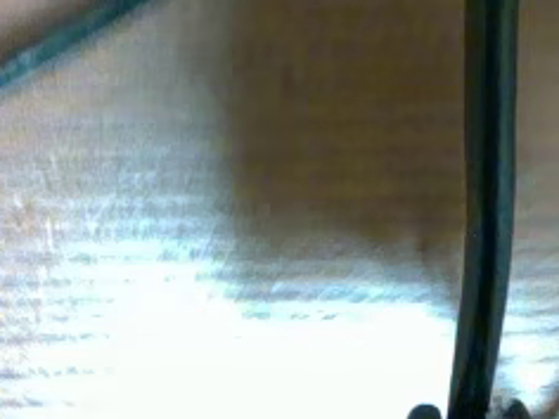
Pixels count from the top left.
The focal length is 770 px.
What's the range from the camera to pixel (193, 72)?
~118 mm.
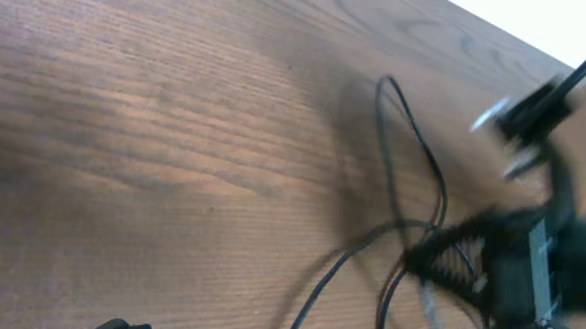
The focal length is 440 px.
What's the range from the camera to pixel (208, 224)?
~296 mm.
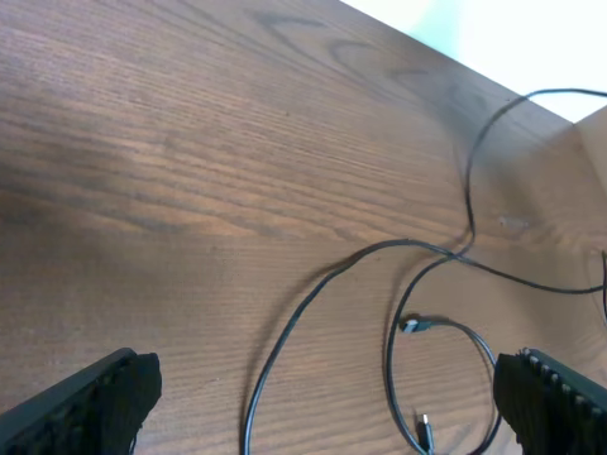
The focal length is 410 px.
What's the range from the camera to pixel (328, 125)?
~430 mm.
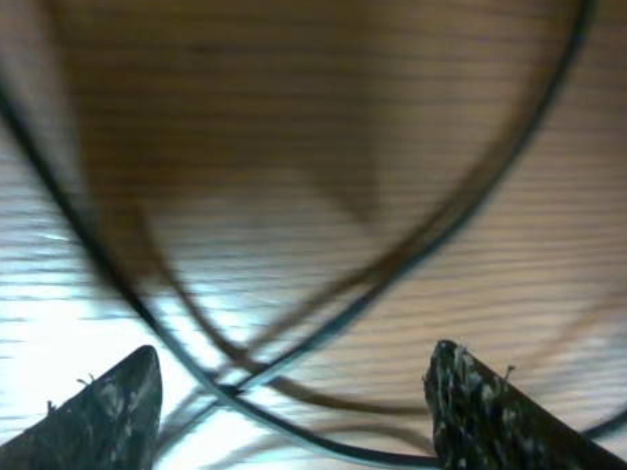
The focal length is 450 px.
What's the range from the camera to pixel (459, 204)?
~134 mm.
